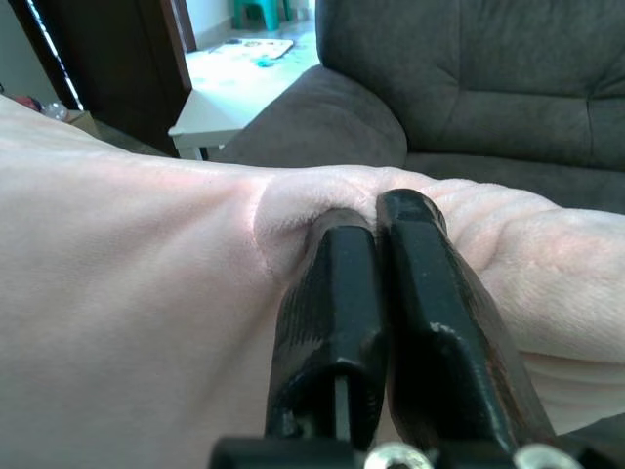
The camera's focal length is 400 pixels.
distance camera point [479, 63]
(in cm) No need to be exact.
74
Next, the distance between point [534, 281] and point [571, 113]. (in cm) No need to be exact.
83
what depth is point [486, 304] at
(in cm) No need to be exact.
6
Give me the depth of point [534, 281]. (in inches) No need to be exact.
3
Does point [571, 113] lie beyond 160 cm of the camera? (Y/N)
N
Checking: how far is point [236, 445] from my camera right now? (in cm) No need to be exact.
5
